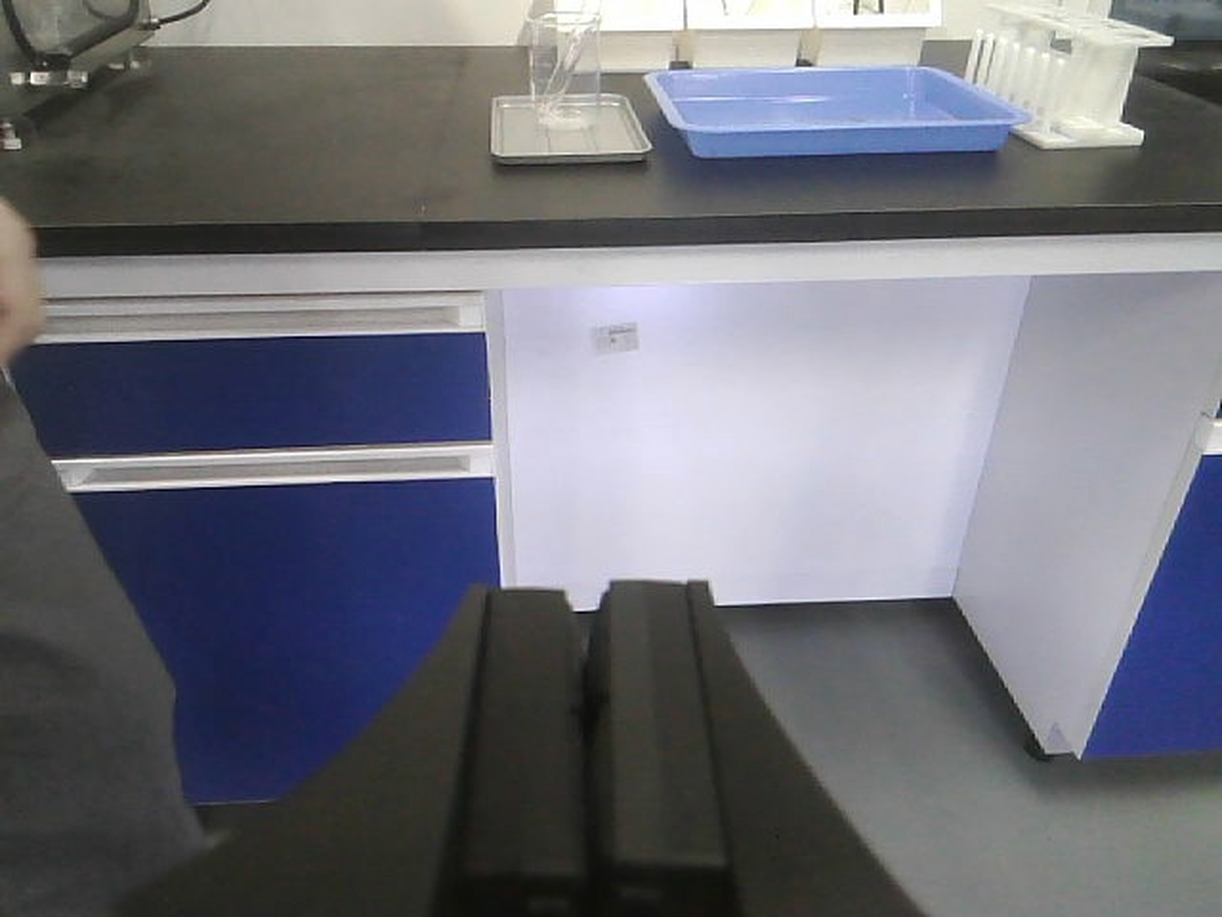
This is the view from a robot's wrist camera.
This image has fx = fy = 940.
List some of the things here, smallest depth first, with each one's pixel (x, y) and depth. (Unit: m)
1. white plastic rack: [1072, 71], 0.880 m
2. clear glass beaker: [564, 58], 0.898 m
3. silver metal tray: [611, 132], 0.918 m
4. blue plastic tray: [800, 109], 1.027 m

